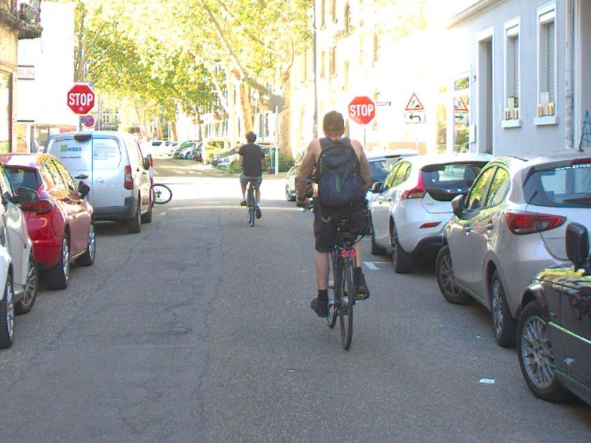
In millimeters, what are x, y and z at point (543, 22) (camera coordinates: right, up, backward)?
(4715, 3605, -22045)

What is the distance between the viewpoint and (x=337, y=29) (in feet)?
228

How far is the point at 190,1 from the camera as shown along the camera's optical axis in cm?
5711

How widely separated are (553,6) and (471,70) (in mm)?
6982

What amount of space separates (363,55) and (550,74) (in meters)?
42.5

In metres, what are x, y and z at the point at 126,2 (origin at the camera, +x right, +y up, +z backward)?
(-8.96, 11.00, -60.44)

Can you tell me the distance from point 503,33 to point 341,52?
4390 cm

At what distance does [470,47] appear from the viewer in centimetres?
2843

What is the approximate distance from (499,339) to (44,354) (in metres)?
3.65

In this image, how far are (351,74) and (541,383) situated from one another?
58954mm

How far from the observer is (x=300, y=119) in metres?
68.3

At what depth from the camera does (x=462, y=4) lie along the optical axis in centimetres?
2938

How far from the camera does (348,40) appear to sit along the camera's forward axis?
66827mm

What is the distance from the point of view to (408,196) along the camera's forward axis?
47.9ft

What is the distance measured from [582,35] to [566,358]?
43.8 ft

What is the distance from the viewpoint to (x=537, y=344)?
7616 mm

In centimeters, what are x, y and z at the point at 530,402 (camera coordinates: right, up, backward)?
(146, -107, -734)

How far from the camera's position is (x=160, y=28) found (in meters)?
60.7
